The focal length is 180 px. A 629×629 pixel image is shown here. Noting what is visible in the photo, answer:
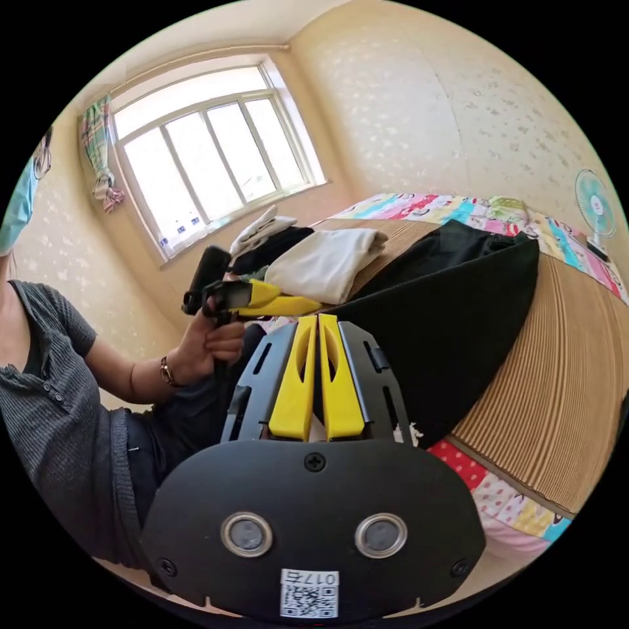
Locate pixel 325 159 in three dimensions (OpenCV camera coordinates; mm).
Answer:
(152, -1723, 1508)

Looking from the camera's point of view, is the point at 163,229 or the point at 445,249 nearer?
the point at 445,249

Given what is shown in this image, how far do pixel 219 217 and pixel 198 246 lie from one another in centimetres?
34.7

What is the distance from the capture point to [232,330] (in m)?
0.24

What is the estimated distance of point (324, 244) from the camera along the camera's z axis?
24.41 inches

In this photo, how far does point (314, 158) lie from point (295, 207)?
2.084ft

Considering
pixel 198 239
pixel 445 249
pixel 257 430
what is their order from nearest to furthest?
1. pixel 257 430
2. pixel 445 249
3. pixel 198 239

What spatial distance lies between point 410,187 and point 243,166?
1569mm

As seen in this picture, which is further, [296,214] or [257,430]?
[296,214]

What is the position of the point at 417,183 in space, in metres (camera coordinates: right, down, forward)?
(0.893, -1.161, 1.132)

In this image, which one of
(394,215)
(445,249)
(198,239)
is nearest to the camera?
(445,249)

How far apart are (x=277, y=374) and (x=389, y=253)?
2.131 feet

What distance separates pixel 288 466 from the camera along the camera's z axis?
0.04 metres

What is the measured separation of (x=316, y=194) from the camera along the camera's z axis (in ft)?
5.35

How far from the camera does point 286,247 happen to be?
0.68 meters

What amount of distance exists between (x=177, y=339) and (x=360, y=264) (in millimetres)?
1696

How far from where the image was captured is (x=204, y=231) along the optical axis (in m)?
1.36

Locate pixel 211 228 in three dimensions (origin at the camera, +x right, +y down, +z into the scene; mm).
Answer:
(-887, -825, 1372)

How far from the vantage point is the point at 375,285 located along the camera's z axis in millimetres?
468

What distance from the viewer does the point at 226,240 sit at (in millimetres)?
1455

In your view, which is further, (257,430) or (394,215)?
(394,215)

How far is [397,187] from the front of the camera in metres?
1.32

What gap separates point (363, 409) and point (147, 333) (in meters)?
1.53
